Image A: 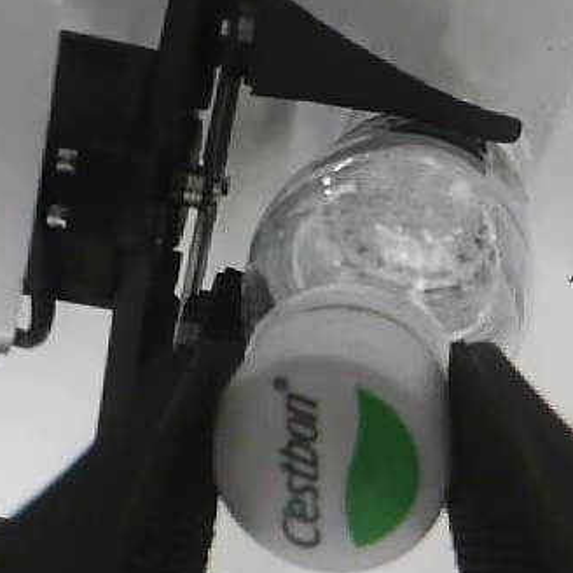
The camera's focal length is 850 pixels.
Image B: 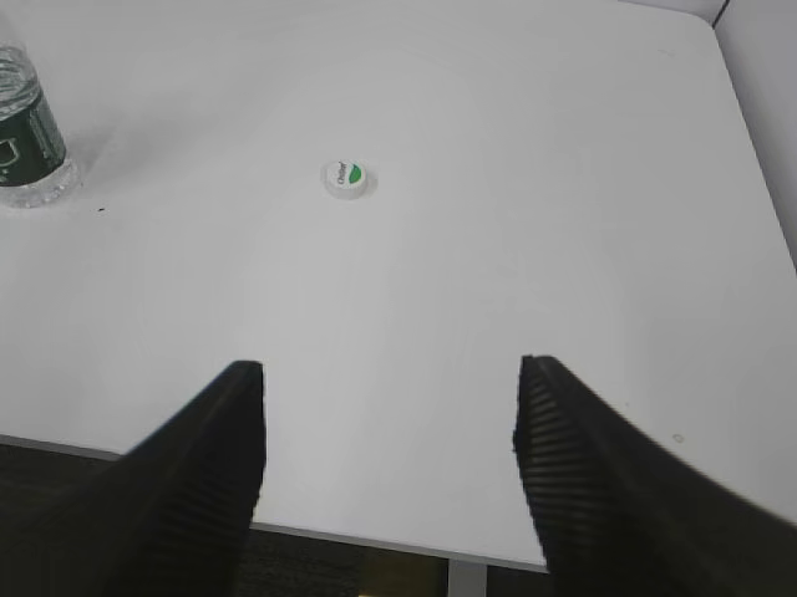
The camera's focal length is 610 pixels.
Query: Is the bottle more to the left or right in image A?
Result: Right
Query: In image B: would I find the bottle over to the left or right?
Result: Left
